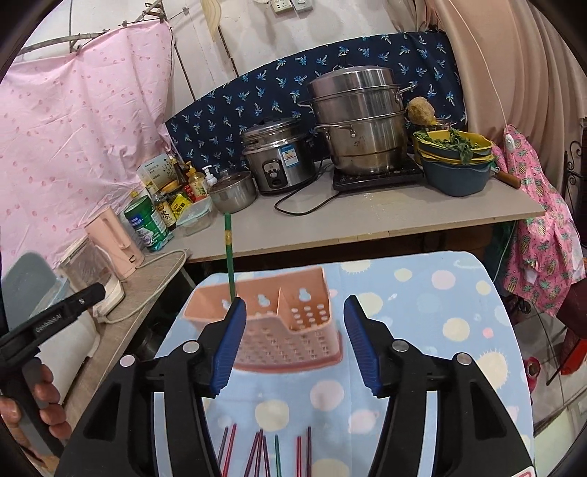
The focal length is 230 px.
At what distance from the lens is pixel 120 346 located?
36.7cm

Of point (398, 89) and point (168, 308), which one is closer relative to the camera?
point (398, 89)

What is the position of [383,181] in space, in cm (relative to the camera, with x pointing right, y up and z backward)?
(25.7, 19.0, -60.9)

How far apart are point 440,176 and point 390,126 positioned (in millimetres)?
194

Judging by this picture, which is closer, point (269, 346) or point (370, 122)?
point (269, 346)

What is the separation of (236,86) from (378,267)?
0.961 meters

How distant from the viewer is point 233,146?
104.7cm

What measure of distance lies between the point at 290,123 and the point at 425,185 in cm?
49.4

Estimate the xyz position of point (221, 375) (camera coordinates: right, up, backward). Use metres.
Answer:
(-0.027, -0.048, -0.071)

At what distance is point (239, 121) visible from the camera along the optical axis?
0.940 meters

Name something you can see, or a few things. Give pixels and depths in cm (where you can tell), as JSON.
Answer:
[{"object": "pink perforated utensil holder", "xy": [284, 323]}, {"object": "blue dotted blanket", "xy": [422, 312], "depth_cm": 32.0}]

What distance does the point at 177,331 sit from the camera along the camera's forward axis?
441mm

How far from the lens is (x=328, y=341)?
27.1 centimetres

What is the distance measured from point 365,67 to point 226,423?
2.701 ft

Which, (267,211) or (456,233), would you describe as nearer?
(456,233)

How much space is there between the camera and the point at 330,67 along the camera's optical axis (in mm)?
712

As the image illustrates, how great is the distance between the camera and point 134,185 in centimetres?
85.6

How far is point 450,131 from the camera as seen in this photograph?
422 mm
